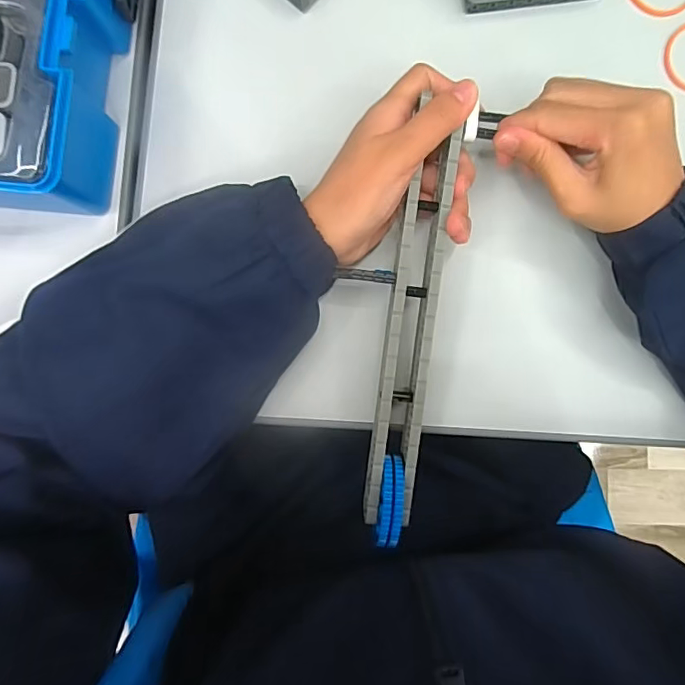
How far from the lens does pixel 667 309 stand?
275mm

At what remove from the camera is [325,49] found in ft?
1.040

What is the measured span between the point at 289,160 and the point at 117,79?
11.8cm

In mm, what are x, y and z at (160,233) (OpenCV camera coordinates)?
(-103, -64, 290)

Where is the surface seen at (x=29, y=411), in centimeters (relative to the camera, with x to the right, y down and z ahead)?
(-14.9, 3.1, 25.7)

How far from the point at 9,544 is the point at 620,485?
1.010m

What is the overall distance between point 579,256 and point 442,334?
0.339ft

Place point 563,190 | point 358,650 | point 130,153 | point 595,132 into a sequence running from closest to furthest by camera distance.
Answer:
point 358,650 → point 595,132 → point 563,190 → point 130,153

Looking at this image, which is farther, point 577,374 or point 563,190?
point 577,374

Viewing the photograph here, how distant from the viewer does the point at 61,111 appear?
0.251 m

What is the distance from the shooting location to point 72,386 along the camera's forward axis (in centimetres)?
25.9

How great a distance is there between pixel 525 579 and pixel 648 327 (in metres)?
0.155

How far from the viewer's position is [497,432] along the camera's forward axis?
0.329 m

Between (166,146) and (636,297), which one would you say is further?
(166,146)

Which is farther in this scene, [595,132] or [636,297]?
[636,297]

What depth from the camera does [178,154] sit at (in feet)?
1.049

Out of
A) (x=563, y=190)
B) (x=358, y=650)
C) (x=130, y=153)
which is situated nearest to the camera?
(x=358, y=650)

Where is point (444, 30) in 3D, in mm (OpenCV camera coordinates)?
(70, -211, 314)

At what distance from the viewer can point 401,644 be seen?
0.694 feet

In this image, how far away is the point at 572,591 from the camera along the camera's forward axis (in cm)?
25.4

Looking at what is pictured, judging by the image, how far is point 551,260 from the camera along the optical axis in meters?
0.319

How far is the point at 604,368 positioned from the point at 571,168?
0.450 feet

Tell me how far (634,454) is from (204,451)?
93.4cm
